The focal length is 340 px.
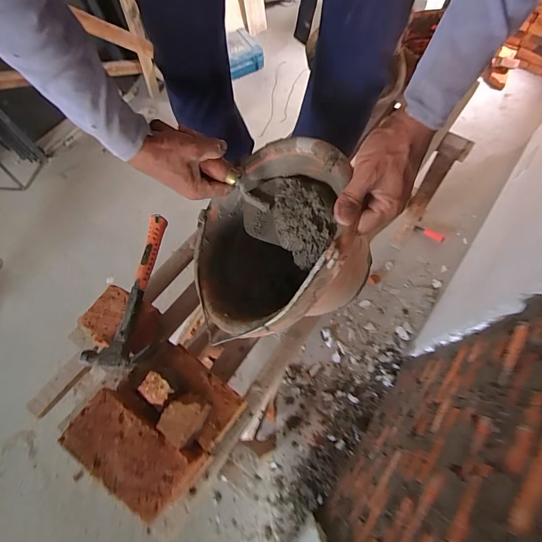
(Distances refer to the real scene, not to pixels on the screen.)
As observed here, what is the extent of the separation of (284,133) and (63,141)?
4.135 feet

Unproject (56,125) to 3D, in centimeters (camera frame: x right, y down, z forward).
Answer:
(-119.2, -81.1, 190.8)

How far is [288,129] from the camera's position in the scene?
205.4 centimetres

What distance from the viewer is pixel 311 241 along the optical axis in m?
0.421

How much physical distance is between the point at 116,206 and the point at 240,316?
1.626 metres

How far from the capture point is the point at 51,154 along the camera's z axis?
73.17 inches

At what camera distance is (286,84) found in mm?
2158

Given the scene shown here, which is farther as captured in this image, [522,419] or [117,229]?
[117,229]

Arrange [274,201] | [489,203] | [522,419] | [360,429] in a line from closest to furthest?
[274,201] < [522,419] < [360,429] < [489,203]

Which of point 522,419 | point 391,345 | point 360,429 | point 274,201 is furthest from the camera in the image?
point 391,345

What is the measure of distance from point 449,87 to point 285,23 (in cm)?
249.8

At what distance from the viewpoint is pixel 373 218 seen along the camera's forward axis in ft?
1.106

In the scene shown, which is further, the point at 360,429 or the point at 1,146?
the point at 1,146

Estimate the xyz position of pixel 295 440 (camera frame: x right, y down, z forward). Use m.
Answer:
(0.095, 0.668, 1.356)

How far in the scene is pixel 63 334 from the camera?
5.071 ft

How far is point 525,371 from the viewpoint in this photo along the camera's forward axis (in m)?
0.628

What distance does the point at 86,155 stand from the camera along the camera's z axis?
1.907 metres

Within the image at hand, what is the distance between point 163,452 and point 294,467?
98.2 cm

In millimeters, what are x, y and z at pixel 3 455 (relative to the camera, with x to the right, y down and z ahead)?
(-979, 677, 1257)

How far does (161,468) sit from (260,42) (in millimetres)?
2444

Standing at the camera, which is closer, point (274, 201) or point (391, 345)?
point (274, 201)

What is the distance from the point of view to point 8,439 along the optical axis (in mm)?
1282

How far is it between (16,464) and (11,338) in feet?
1.677
